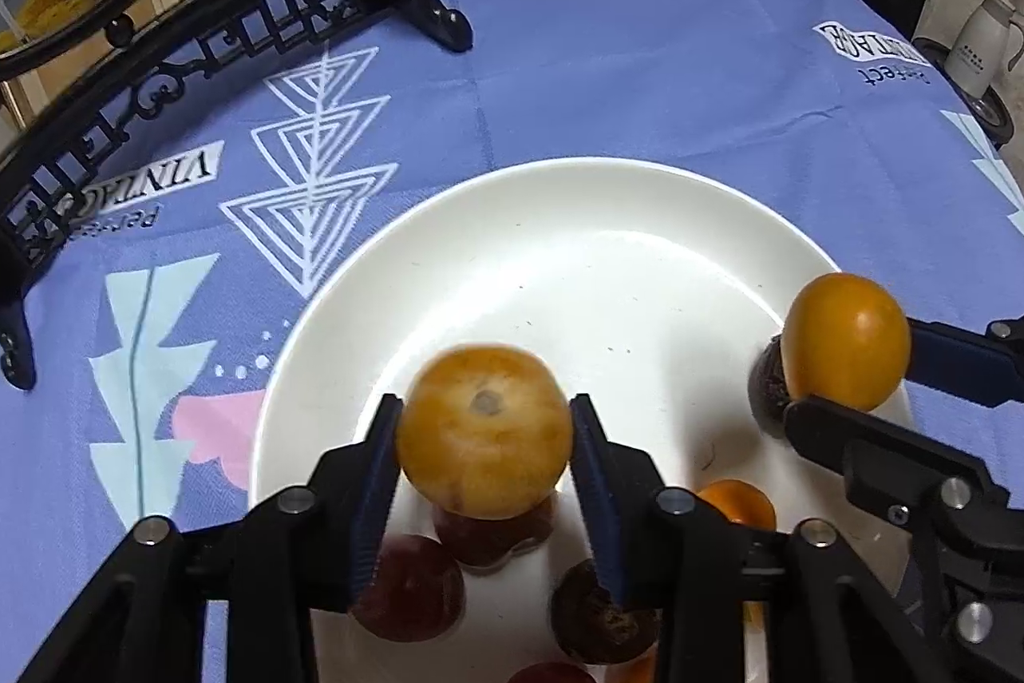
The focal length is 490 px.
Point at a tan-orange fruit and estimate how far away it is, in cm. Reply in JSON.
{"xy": [484, 430], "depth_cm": 9.5}
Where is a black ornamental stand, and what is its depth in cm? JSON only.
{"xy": [186, 68], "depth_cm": 24.9}
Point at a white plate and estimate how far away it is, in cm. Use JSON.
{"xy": [571, 242], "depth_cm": 20.7}
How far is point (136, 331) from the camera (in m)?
0.219
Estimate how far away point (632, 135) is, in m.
0.253
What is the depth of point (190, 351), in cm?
21.2
